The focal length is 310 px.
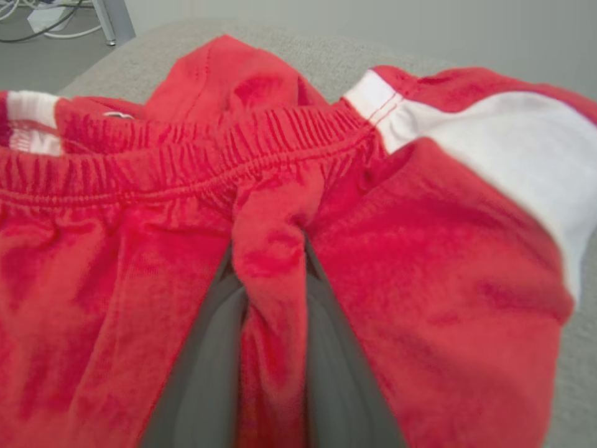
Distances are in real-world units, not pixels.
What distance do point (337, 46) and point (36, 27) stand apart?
1.152m

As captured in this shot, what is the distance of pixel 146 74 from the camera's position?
0.613ft

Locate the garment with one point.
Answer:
(439, 249)

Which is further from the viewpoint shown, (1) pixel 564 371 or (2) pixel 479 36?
(2) pixel 479 36

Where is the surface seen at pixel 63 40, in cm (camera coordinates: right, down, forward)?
(-68.8, -54.0, 80.8)

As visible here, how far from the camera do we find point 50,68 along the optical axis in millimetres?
743

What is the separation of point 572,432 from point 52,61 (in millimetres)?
1128

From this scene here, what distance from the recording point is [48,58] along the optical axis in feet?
2.503

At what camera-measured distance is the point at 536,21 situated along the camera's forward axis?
374 mm

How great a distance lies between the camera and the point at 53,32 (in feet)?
2.711

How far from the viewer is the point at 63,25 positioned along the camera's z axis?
84.4 cm

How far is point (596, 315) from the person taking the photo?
0.354 feet

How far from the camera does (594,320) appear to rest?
10.7 cm

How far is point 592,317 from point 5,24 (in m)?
1.424

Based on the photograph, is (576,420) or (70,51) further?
(70,51)

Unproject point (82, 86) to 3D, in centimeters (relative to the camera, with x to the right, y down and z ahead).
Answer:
(-14.3, -9.1, 18.7)

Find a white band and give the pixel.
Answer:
(502, 143)

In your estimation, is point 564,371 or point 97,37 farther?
point 97,37

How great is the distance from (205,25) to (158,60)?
5.5 cm
